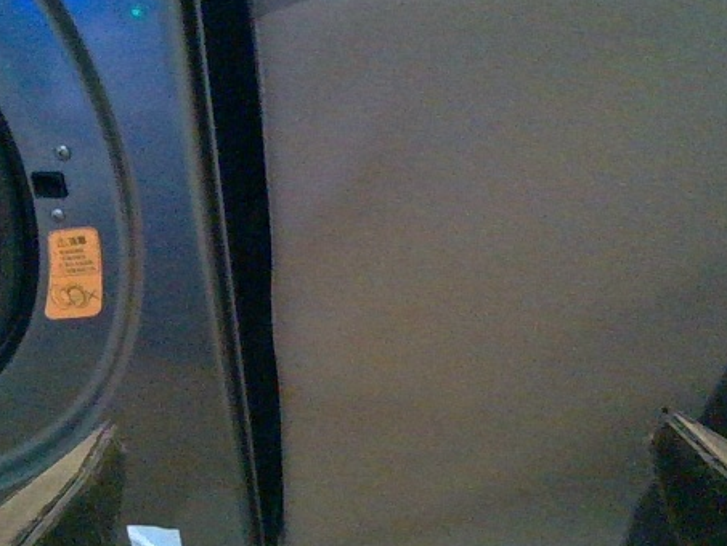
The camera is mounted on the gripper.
Q: The spot at pixel [689, 47] — depth? (in cm) Digits only.
A: 31.2
Q: I need to know which of the spot at pixel [291, 236] and the spot at pixel [278, 488] is farther from the camera.
A: spot at pixel [278, 488]
Q: What distance separates the plain grey panel at [514, 249] from the camera? (in cm) Digits only.
A: 37.2
Q: Between the plain grey panel at [514, 249] and the spot at pixel [469, 225], what's the distance? (in cm) Digits only.
A: 3.1
Q: Please report the distance between the lens and the spot at pixel [469, 225]. (in cm) Digits only.
A: 36.4
Q: How far from the spot at pixel [379, 230] is the spot at pixel [591, 28]? (in cm) Digits only.
A: 14.6
